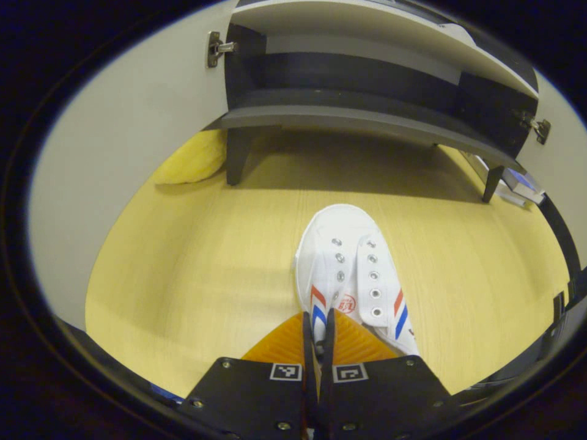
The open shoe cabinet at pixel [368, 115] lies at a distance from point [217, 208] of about 0.232 m.
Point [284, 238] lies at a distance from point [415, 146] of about 0.404 m.
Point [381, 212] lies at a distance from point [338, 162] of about 0.134 m.
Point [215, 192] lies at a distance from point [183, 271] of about 0.142 m.
